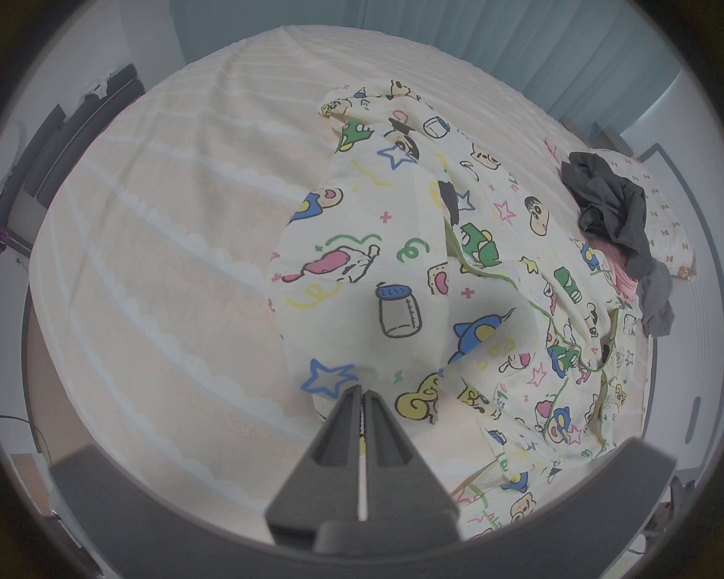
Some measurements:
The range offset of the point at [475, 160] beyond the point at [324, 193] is three centimetres.
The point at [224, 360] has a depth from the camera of eleven centimetres.
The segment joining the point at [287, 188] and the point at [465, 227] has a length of fifteen centimetres.
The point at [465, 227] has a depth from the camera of fourteen centimetres.
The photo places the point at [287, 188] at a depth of fifteen centimetres.
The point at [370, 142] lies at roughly twelve centimetres from the camera.
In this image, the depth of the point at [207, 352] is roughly eleven centimetres.
